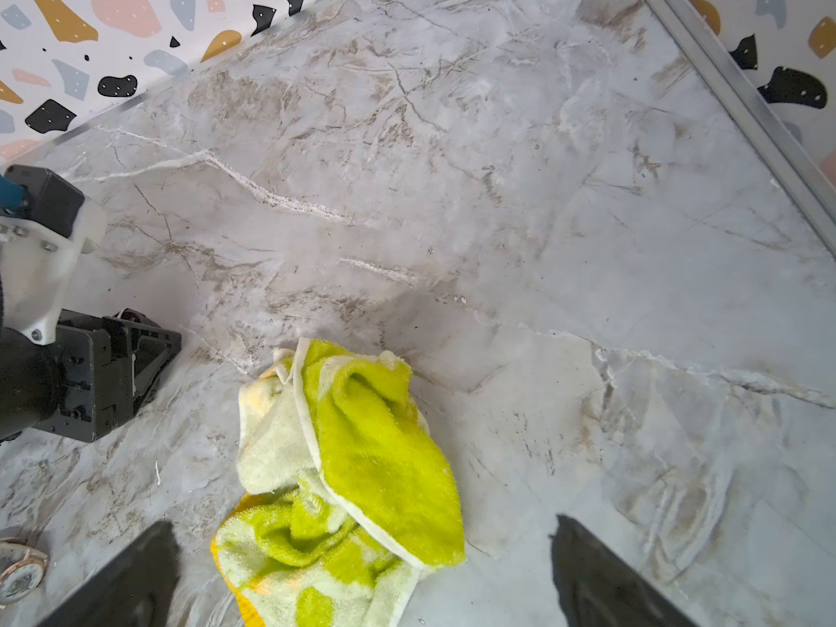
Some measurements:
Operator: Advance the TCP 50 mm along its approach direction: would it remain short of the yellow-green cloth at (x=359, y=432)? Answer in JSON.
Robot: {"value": true}
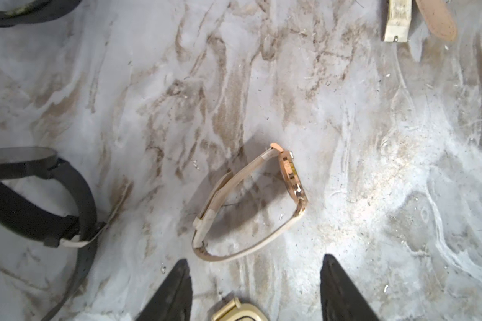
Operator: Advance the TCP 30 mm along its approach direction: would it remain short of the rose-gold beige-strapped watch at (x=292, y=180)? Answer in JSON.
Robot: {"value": true}
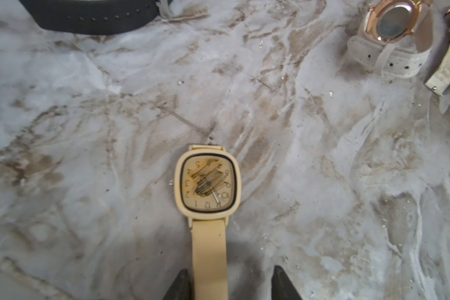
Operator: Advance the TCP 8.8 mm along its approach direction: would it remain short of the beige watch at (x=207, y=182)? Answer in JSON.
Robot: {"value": true}
